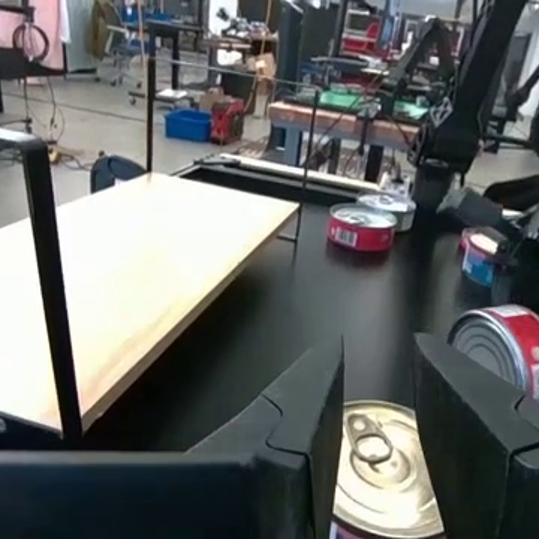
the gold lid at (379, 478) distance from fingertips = 7.2 inches
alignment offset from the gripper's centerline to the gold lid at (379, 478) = right: 0.5 inches, then down: 5.5 inches
